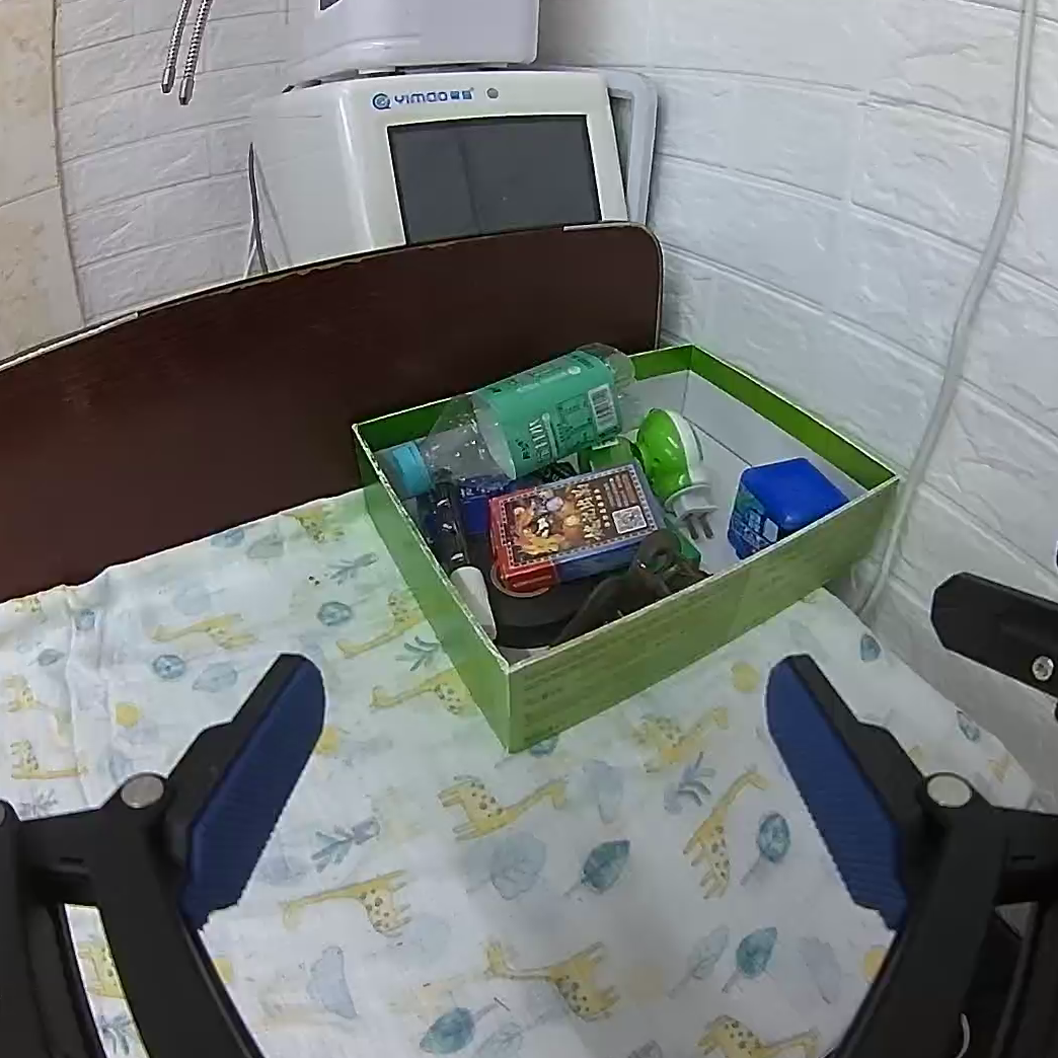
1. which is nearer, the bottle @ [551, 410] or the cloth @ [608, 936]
The cloth is closer.
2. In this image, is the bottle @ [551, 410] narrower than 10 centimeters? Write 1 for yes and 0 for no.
1
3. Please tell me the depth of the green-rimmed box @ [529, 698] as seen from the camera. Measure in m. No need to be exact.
0.24 meters, roughly.
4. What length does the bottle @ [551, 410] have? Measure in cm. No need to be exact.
Around 15 centimeters long.
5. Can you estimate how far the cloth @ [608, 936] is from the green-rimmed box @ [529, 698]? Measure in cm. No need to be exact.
Straight line: 10 centimeters.
